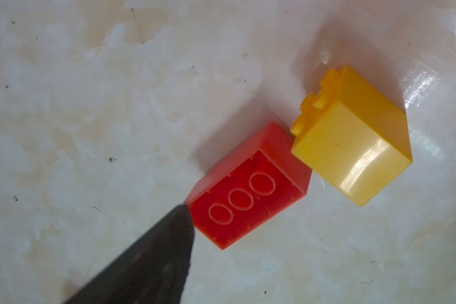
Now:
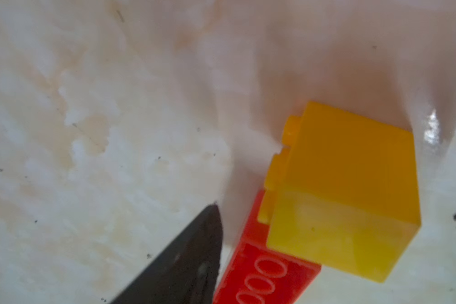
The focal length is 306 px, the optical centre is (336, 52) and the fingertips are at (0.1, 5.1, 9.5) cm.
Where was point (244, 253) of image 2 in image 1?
[247, 164]
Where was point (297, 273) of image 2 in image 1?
[281, 194]
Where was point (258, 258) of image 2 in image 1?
[255, 172]
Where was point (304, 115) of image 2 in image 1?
[345, 71]
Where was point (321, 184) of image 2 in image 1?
[360, 114]
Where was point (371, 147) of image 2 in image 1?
[383, 109]
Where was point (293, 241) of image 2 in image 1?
[314, 152]
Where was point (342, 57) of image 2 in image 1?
[385, 43]
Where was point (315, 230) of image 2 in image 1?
[338, 146]
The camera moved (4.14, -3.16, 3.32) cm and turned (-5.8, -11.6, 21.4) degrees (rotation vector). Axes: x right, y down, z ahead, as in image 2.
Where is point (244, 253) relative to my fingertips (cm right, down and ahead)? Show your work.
Same point in image 1: (247, 164)
Lens distortion: small
With the camera's turn undone = (247, 164) rotated by (5.8, 11.6, -21.4) degrees = (350, 140)
Shift in y = 140 − 253 = -113 px
Pixels from centre = 140 − 52 = 88 px
Depth = (focal length × move down − pixels from centre × move ahead) ÷ shift = (306 × (-3.16) − 88 × 3.32) ÷ (-113) = (-966.96 − 292.16) ÷ (-113) = -1259.12 ÷ (-113) = 11.1 cm
Right of the camera ≈ -3.4 cm
Down from the camera ≈ 6.8 cm
From the fingertips = (right, down, depth) − fingertips = (-3.4, 6.8, 11.1) − (0.1, 5.1, 9.5) = (-3.5, 1.7, 1.6) cm
Is that point where the fingertips would close? no
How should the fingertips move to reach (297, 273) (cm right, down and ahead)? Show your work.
Same point in image 1: (281, 194)
Lens distortion: small
With the camera's turn undone = (281, 194) rotated by (5.8, 11.6, -21.4) degrees = (391, 157)
Shift in y = 157 − 273 = -116 px
Pixels from centre = 157 − 52 = 105 px
Depth = (focal length × move down − pixels from centre × move ahead) ÷ shift = (306 × (-3.16) − 105 × 3.32) ÷ (-116) = (-966.96 − 348.6) ÷ (-116) = -1315.56 ÷ (-116) = 11.3 cm
Right of the camera ≈ -1.5 cm
Down from the camera ≈ 7.6 cm
From the fingertips = (right, down, depth) − fingertips = (-1.5, 7.6, 11.3) − (0.1, 5.1, 9.5) = (-1.6, 2.5, 1.8) cm
Is that point where the fingertips would close? no
